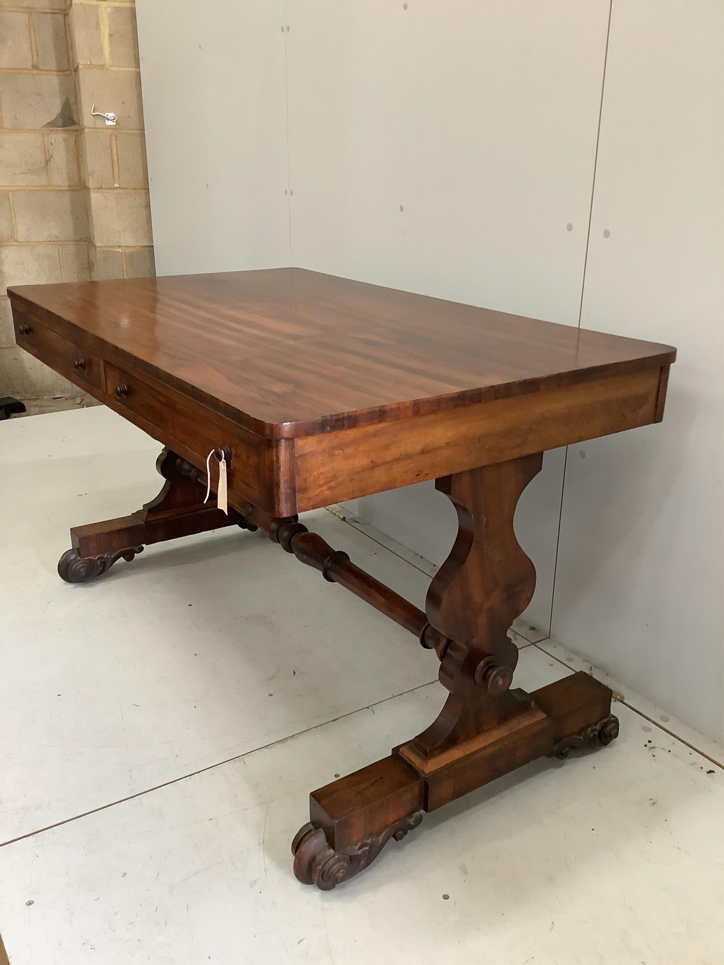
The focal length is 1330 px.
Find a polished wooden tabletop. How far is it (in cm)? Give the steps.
Pixel: (327, 345)
Edge pixels: (14, 297), (665, 365)
Size in pixels = sqrt((665 - 14)^2 + (365 - 297)^2) = 655 px
Real size ≈ 129.5 cm
Depth = focal length * real size / size in pixels = 1330 * 129.5 / 655 = 263.0 cm
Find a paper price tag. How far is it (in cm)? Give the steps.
Pixel: (222, 487)
Edge pixels: (222, 456), (227, 515)
Size in pixels = sqrt((227 - 222)^2 + (515 - 456)^2) = 59 px
Real size ≈ 10.1 cm
Depth = focal length * real size / size in pixels = 1330 * 10.1 / 59 = 227.7 cm
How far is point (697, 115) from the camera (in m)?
2.674
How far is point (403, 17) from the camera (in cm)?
346.1
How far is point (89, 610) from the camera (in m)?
3.488
